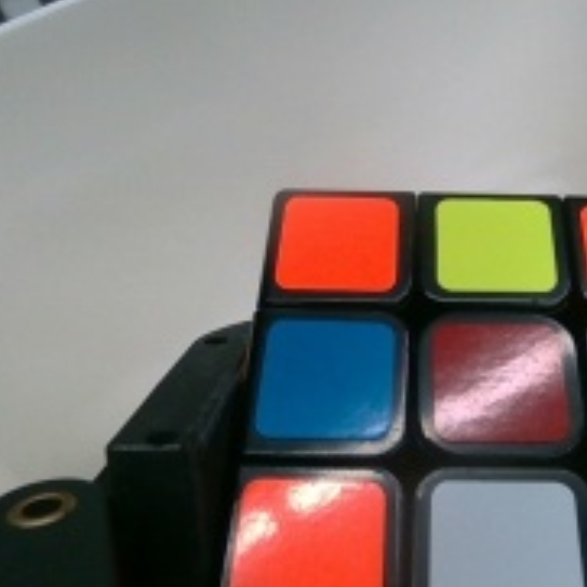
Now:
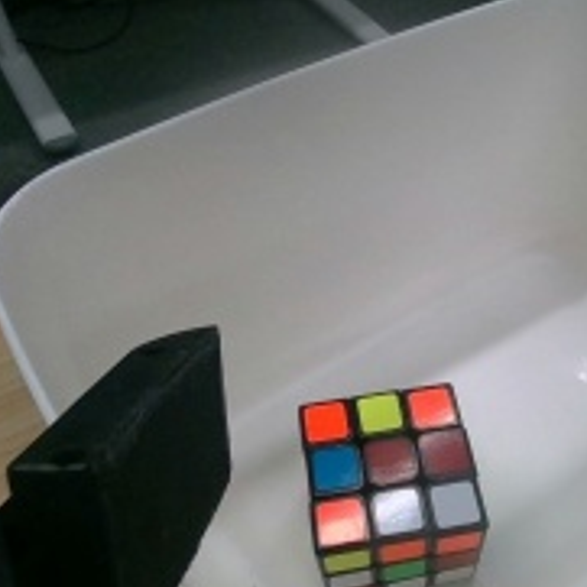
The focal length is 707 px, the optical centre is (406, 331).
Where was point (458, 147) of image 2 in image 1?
[449, 50]
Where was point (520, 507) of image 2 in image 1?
hidden
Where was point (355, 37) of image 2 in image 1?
out of view
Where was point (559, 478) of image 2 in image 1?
hidden
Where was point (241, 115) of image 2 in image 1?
[126, 19]
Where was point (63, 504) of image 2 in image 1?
on the gripper
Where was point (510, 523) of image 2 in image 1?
hidden
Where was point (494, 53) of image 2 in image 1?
out of view
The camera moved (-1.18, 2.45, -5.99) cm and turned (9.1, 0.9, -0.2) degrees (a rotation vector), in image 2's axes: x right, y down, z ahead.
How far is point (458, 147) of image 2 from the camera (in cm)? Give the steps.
Match in image 1: (449, 50)
Lens distortion: small
With the camera's turn undone = (449, 50) rotated by (-9.1, -0.9, 0.2) degrees = (437, 174)
Shift in y = 174 - 147 = 27 px
Pixels from centre = 174 - 331 = -157 px
Depth = (focal length * move down - pixels from centre * move ahead) / shift = (707 * 2.45 - (-157) * (-5.99)) / 27 = (1732.15 - 940.43) / 27 = 791.72 / 27 = 29.3 cm
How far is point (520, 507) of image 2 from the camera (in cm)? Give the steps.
Match in image 1: hidden, so can't triangulate
Depth ≈ 29.5 cm
